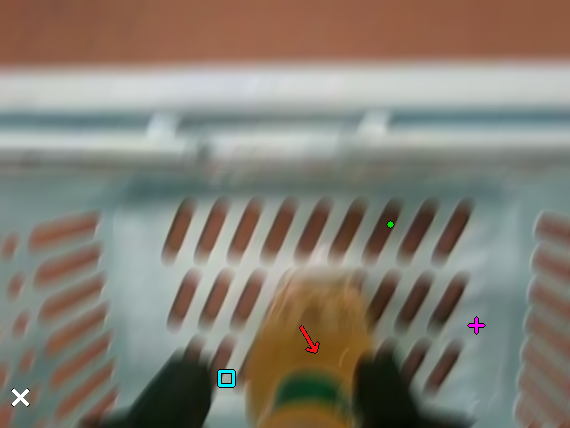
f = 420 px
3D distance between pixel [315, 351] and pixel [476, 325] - 14.5 centimetres
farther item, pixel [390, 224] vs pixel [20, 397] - pixel [390, 224]
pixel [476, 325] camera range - 26.6 centimetres
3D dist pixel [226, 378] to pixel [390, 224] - 15.7 centimetres
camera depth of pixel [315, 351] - 17.7 centimetres
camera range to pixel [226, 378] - 29.3 centimetres
